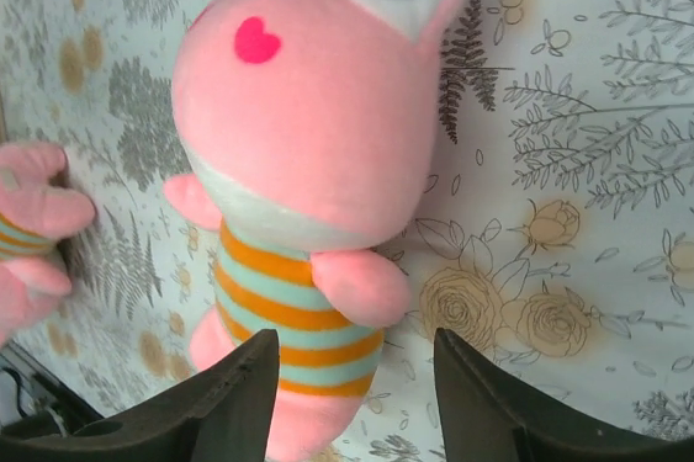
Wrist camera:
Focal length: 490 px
Looking down from my wrist, is the pink doll @ (306, 75) off to my left? Yes.
